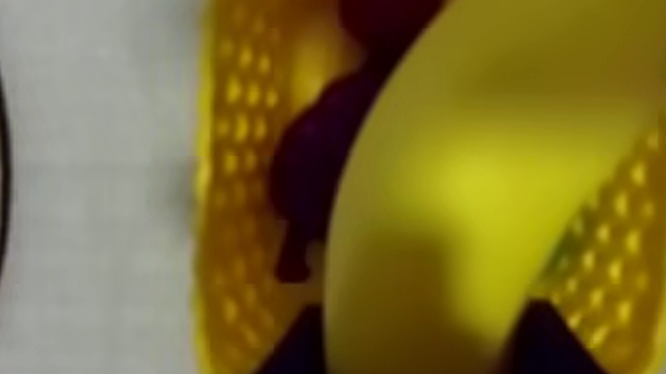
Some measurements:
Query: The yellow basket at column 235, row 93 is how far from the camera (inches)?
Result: 11.8 in or so.
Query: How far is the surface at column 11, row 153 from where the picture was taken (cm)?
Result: Maybe 37.4 cm.
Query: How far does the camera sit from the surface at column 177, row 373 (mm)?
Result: 383 mm from the camera.
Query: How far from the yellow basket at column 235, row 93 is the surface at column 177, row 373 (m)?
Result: It comes to 0.161 m.
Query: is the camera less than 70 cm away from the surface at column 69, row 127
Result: Yep
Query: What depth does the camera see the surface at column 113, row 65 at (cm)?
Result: That's 37.1 cm.
